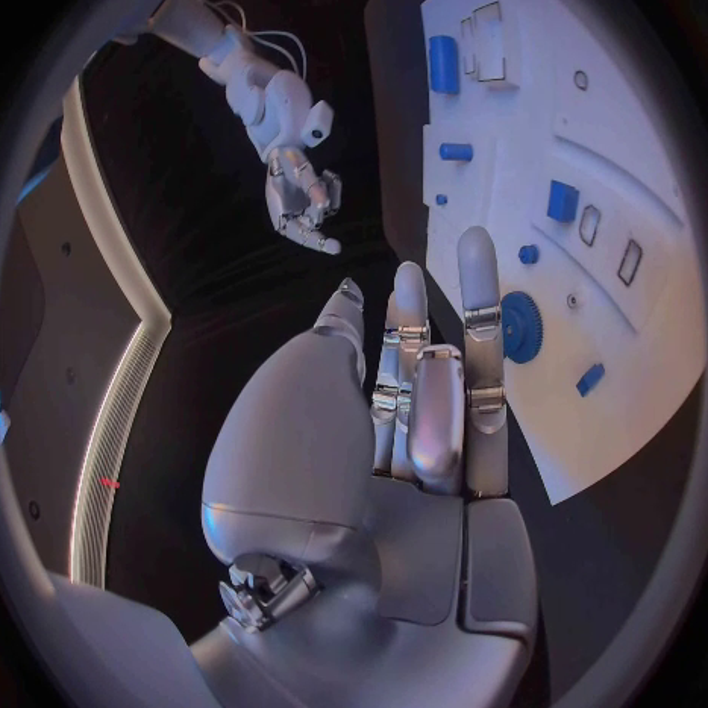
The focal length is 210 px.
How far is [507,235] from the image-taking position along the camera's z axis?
6.56 inches

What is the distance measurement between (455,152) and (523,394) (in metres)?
0.223

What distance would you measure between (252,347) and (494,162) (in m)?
0.960

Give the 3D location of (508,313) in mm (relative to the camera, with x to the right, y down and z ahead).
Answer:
(156, -33, 174)

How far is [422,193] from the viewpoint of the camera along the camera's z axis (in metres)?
0.333

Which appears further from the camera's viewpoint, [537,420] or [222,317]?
[222,317]

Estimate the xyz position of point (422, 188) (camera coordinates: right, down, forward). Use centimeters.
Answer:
(12.6, -24.5, 32.7)

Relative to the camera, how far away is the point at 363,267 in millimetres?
1031

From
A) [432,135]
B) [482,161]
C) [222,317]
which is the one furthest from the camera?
[222,317]

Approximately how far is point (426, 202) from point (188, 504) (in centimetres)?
97.4

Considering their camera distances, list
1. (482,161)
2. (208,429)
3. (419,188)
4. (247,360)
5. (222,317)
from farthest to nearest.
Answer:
1. (222,317)
2. (247,360)
3. (208,429)
4. (419,188)
5. (482,161)

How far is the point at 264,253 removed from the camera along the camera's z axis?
37.64 inches

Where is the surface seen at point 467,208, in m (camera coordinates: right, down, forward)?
(0.136, -0.140, 0.204)

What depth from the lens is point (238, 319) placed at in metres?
1.021

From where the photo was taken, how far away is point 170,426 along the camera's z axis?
0.712 meters

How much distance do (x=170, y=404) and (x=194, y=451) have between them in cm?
34.7

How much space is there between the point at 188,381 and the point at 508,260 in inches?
47.95

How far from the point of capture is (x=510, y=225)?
15.7cm

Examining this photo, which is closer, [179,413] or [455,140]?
[455,140]

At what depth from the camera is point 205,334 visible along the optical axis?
1.023m

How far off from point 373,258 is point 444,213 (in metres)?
0.804

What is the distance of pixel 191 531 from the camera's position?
0.471 metres

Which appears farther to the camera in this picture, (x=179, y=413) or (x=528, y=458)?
(x=179, y=413)
